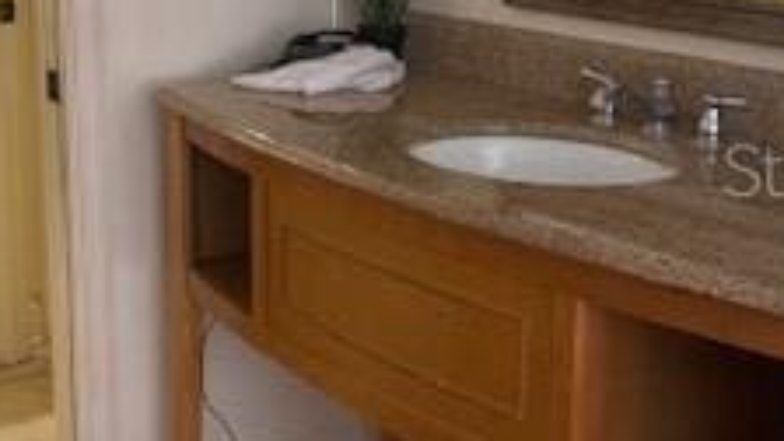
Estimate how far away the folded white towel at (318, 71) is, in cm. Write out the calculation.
Endpoints: (235, 79), (404, 69)
True span ≈ 28.3 cm
Apparent span = sqrt((404 - 235)^2 + (79 - 69)^2) = 169 px
Focal length ≈ 1510 px
Depth = focal length * true span / apparent span = 1510 * 28.3 / 169 = 252.9 cm
